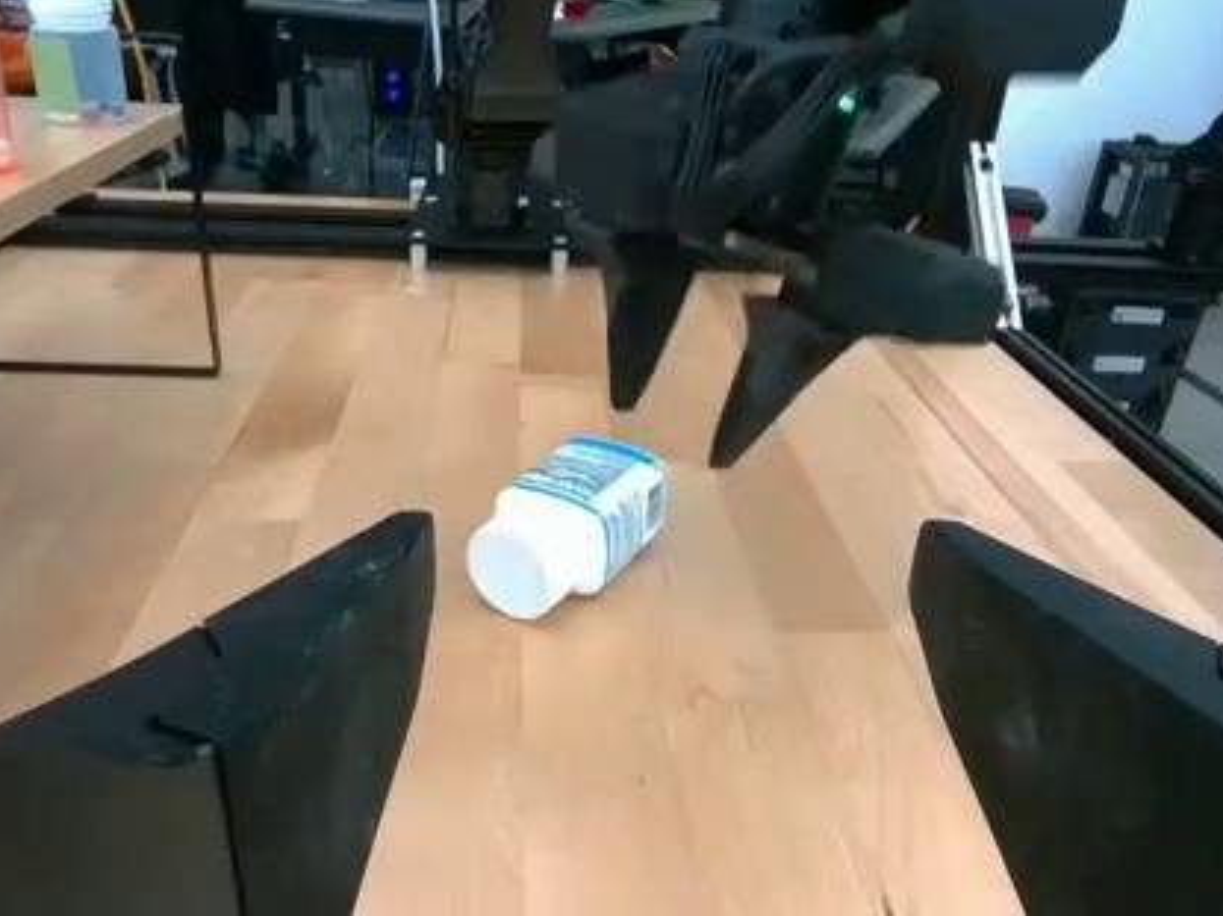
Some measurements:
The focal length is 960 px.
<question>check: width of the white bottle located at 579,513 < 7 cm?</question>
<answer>yes</answer>
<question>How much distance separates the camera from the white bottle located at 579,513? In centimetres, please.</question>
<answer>Roughly 33.5 cm from the viewpoint.</answer>
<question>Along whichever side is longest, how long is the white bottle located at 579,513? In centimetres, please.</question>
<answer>8.1 cm or so.</answer>
